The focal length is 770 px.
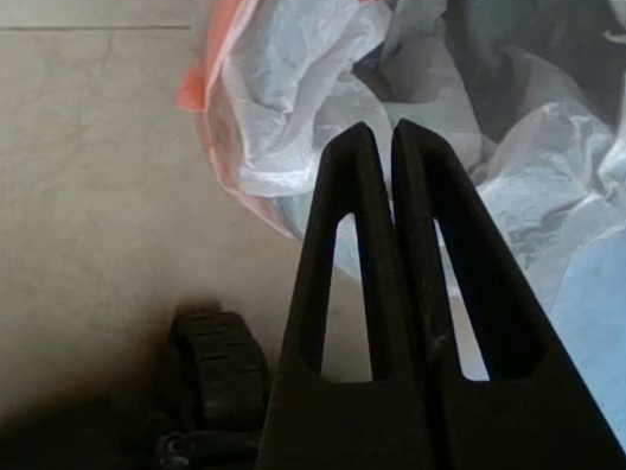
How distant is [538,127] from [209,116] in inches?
6.52

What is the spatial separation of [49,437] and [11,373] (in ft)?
0.26

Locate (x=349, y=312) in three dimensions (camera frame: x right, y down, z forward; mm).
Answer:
(36, 80, 814)

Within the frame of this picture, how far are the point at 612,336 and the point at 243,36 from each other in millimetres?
868

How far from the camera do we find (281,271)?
73.2 cm

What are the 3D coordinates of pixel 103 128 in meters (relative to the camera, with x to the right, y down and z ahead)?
(-0.161, -0.082, 0.585)

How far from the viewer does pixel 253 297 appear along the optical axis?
29.00 inches

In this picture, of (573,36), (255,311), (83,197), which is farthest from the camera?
(255,311)

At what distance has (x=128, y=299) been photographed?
690 millimetres

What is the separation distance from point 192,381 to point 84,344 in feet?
0.40

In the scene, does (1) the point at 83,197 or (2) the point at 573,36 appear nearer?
(2) the point at 573,36

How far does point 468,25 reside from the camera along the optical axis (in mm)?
496

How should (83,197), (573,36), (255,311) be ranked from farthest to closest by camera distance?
1. (255,311)
2. (83,197)
3. (573,36)

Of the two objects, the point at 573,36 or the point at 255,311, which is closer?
the point at 573,36

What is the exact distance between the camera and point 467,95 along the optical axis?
0.43m

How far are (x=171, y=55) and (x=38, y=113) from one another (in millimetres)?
106

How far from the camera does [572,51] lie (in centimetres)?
41.7

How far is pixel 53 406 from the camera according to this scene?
0.74 metres

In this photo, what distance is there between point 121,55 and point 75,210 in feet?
0.46

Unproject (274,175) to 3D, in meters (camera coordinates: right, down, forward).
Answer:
(-0.016, -0.024, 0.300)

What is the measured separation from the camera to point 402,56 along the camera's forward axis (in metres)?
0.48

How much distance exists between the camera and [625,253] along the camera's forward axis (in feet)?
3.04
